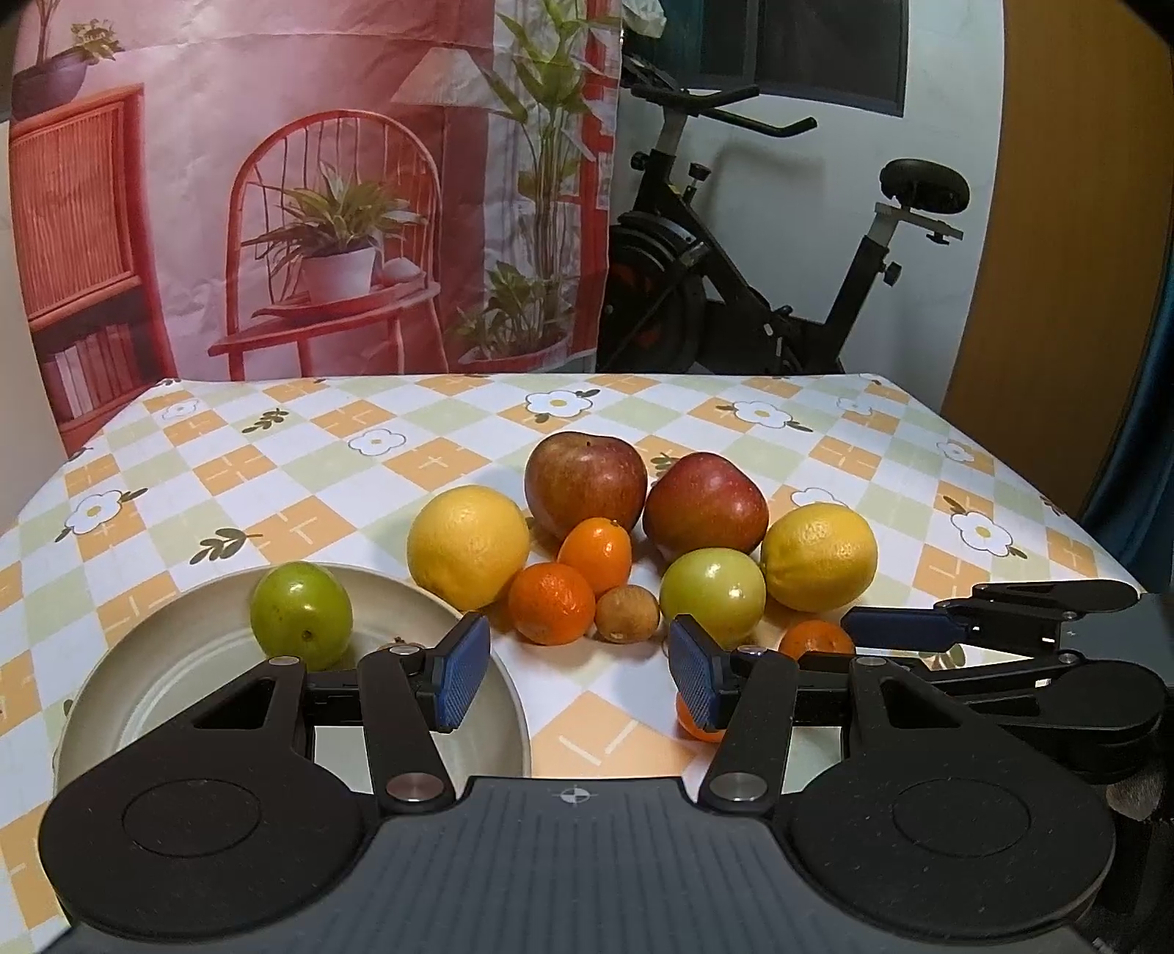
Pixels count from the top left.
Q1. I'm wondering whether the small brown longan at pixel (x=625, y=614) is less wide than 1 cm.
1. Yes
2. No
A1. 2.

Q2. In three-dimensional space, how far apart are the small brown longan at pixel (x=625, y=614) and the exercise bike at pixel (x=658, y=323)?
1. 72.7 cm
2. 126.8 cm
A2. 2.

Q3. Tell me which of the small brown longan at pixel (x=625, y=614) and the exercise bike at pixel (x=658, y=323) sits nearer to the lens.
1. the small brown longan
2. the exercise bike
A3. 1.

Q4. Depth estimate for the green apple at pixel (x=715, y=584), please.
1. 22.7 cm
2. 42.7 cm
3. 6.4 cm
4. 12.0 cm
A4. 1.

